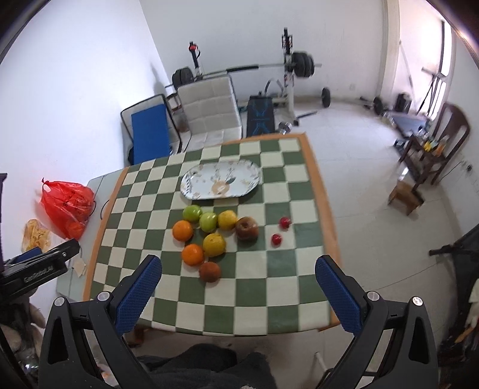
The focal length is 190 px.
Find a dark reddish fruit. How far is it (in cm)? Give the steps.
Location: (210, 272)
Edges: (198, 272), (221, 272)
Apparent size = 221 - 198 = 23 px
Actual size ~ 5.8 cm
Distance from the camera = focal length * actual size / apparent size = 190 * 5.8 / 23 = 47.9 cm
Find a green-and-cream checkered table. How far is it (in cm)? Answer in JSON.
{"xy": [287, 287], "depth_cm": 42.8}
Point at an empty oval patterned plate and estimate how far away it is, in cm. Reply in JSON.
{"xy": [220, 182], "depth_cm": 64.5}
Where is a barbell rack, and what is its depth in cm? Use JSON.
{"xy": [287, 74], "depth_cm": 168.5}
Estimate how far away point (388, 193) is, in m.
1.280
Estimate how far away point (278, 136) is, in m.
0.746
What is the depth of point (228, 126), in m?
1.338
